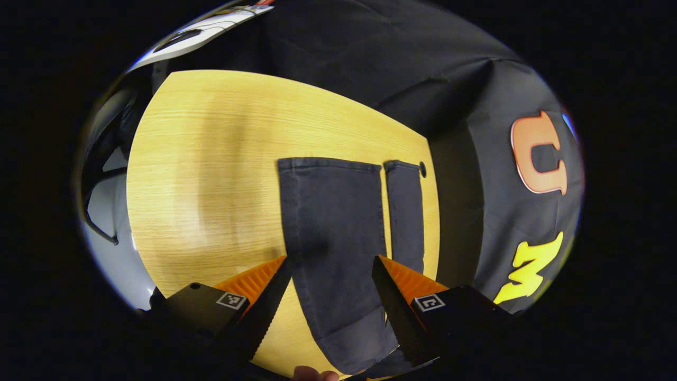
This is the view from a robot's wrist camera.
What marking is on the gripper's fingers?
Each finger has a small square black-and-white marker on it.
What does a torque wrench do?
It tightens a fastener to a chosen amount of turning force.
Camera distance of the spot at (330,165) (cm)?
Approximately 23.1 centimeters
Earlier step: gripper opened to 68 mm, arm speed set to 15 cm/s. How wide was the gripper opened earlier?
68 mm
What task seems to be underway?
Folding or arranging dark trousers
What's the depth of the spot at (459,200) in this frame (cm)?
Approximately 47.6 centimeters
Depth reading at the spot at (322,109) (cm)?
Approximately 24.5 centimeters
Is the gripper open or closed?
Open
I'd like the distance from the camera to the wooden table at (211,175). Use cm.
Approximately 13.5 centimeters
